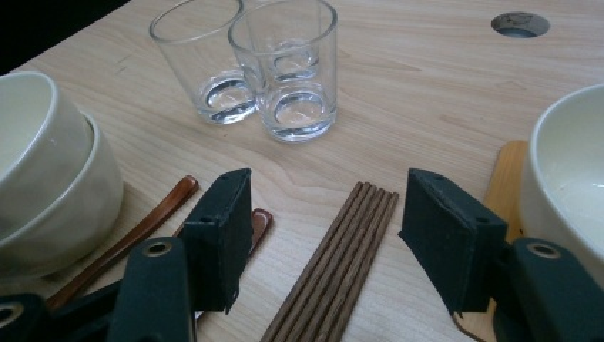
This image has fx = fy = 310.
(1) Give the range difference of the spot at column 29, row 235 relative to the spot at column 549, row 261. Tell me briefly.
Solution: 3.8 inches more distance.
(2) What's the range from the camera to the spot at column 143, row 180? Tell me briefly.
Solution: 9.9 inches.
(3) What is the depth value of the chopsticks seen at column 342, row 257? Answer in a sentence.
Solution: The chopsticks seen at column 342, row 257 sit about 7.2 inches away.
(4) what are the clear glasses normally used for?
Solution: Drinking
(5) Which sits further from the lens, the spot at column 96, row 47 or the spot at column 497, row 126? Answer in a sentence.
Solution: The spot at column 96, row 47, it's more distant.
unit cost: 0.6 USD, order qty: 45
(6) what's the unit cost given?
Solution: 0.6 USD
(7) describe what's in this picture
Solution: A dark two-fingered gripper is over a light wood-look table with chopsticks, wooden-handled utensils, pale bowls and two clear glasses.
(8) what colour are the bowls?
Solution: Off-white
